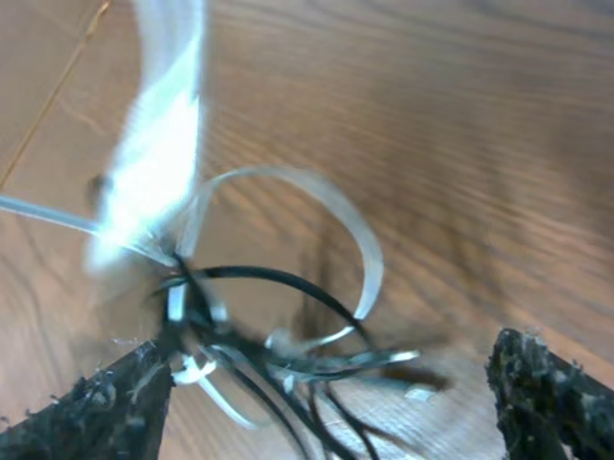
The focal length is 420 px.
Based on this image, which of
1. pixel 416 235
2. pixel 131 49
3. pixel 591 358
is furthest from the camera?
pixel 131 49

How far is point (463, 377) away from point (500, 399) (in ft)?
0.545

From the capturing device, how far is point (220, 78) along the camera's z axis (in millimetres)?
476

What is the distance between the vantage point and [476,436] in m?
0.218

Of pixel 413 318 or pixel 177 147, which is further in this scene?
pixel 177 147

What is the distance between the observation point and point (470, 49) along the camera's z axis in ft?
0.984

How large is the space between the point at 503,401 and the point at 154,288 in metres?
0.388

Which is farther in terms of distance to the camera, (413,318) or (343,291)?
(343,291)

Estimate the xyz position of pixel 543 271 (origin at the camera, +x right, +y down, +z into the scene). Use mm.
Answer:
(131, 23, 226)

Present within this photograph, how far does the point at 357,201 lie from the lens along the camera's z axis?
312 mm

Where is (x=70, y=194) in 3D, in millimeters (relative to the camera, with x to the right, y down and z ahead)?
(-335, -50, 597)

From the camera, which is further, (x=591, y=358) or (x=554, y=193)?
(x=554, y=193)

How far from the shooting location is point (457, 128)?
285mm

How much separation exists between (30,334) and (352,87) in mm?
499

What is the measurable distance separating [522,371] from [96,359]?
453 mm

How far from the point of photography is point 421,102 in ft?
1.012

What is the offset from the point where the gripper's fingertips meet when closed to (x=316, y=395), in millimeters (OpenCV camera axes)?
(4, 77, 184)

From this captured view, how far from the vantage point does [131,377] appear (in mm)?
82

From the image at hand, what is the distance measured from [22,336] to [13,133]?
0.423m

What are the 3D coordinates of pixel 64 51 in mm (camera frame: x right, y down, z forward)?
(-448, -331, 773)

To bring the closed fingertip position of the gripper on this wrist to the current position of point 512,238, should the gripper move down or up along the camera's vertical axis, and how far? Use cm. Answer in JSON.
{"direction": "up", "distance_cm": 2.9}

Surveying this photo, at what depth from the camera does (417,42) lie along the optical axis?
329mm

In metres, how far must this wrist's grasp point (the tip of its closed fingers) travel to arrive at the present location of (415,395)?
0.172

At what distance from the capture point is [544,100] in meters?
0.256

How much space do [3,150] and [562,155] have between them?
887 mm

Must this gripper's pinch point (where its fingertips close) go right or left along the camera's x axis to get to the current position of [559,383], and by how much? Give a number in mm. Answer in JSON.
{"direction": "right", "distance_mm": 40}

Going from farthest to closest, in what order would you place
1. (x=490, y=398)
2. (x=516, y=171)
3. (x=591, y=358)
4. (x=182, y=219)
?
(x=182, y=219)
(x=516, y=171)
(x=591, y=358)
(x=490, y=398)
